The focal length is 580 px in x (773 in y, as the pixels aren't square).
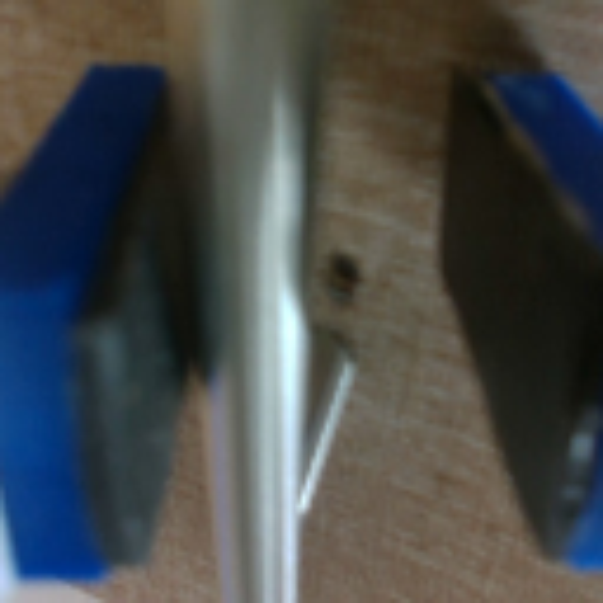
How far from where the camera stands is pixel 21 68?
9.85 inches

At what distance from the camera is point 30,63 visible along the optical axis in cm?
24.7

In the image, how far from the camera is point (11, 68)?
0.824ft

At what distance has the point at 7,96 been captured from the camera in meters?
0.255
